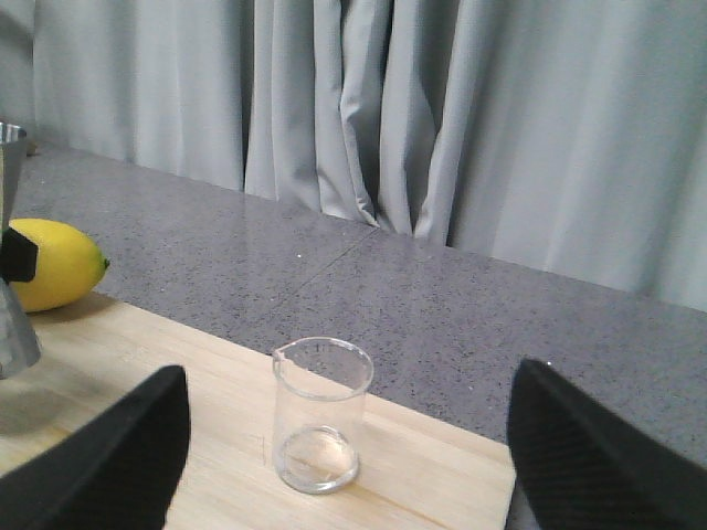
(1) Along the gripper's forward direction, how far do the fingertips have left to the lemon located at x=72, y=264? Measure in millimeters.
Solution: 246
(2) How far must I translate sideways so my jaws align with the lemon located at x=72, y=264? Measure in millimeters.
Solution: 189 to the left
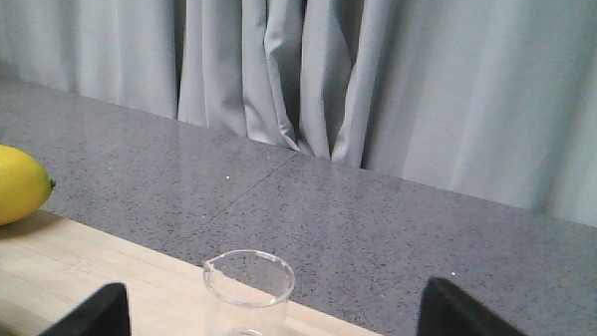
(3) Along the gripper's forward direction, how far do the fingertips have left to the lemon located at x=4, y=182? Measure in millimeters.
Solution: 238
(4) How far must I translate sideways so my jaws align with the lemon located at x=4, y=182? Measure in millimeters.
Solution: 198 to the left
